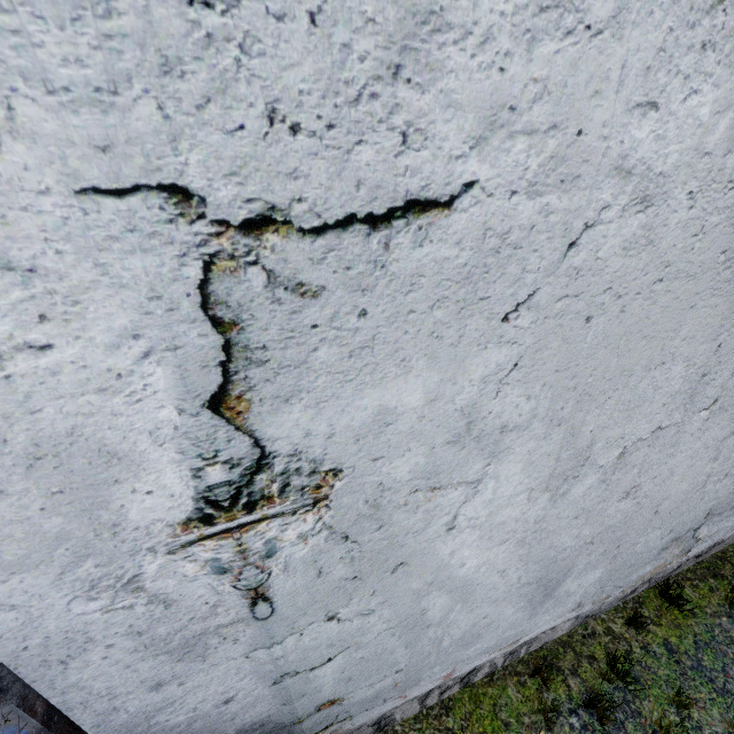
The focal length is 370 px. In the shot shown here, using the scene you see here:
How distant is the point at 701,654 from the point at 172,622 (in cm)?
613

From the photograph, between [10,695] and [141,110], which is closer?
[141,110]

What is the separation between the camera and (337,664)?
2797mm

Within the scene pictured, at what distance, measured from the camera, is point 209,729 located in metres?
2.57

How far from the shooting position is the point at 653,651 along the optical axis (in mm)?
4523

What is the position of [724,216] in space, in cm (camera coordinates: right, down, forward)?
(183, -77, 188)

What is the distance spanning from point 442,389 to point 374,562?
127cm

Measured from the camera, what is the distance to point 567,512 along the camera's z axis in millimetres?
2947

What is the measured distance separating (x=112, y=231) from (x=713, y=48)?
2214 mm

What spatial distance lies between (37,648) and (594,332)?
3.07 m

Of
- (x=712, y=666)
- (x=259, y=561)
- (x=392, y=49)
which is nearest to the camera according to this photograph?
(x=392, y=49)

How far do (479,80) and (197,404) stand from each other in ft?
4.70

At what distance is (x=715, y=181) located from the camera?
1.74m

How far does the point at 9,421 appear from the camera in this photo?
1.14 metres

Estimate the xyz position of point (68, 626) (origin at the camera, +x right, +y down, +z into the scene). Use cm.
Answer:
(-133, 116, 164)

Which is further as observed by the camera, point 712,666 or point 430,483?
point 712,666

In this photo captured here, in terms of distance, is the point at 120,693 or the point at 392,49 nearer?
the point at 392,49

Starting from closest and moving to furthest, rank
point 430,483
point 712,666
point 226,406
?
point 226,406 → point 430,483 → point 712,666

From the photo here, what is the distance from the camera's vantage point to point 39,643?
1.63m

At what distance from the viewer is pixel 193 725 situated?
2.46 m

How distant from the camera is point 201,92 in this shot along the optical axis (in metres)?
0.93

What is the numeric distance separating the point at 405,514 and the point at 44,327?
1870 mm

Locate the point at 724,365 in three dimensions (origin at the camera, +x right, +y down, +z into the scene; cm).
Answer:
(262, -1, 269)
